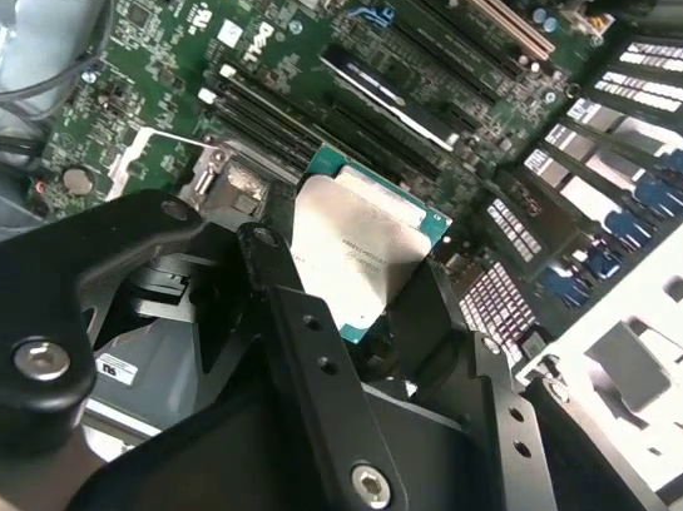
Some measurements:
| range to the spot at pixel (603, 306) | 239 mm |
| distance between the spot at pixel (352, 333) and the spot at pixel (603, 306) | 145 mm |
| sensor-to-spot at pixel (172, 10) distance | 312 mm |
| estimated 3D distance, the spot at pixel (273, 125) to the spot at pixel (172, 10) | 95 mm |
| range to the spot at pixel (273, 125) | 343 mm |
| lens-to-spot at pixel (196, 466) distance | 61 mm |
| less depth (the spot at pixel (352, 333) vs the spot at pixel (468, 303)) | The spot at pixel (352, 333) |
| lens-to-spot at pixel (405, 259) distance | 148 mm |
